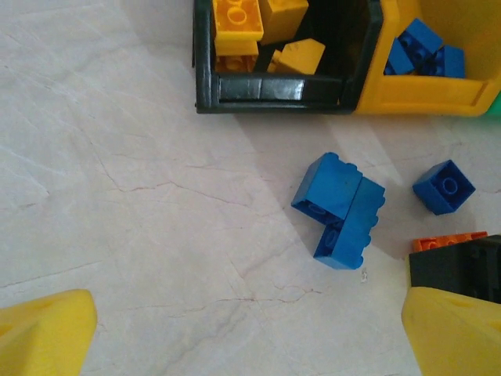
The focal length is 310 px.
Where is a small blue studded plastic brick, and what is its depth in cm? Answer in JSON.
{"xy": [419, 42], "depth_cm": 25.6}
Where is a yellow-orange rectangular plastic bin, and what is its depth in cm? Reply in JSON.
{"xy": [468, 23], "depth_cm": 25.8}
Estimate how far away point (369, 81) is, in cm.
21.8
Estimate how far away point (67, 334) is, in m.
0.080
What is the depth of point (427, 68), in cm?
26.8
